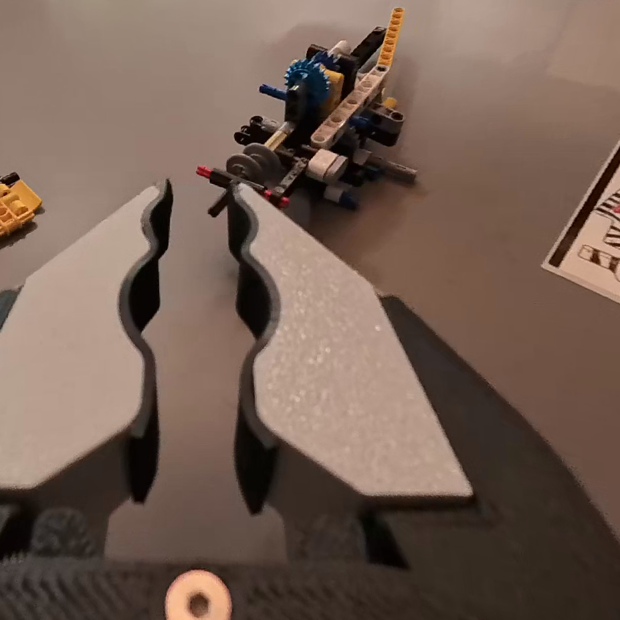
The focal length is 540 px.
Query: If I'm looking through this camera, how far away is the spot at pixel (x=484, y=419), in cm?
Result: Its depth is about 8.1 cm.
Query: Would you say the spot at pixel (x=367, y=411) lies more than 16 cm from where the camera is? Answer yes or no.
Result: No.
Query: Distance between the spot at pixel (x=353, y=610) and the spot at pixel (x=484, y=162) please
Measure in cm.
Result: ~26.9 cm
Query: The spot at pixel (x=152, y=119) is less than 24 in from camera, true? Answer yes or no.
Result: Yes.
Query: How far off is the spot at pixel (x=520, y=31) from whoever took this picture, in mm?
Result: Depth: 374 mm.
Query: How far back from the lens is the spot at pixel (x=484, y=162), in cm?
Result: Close to 29.0 cm.
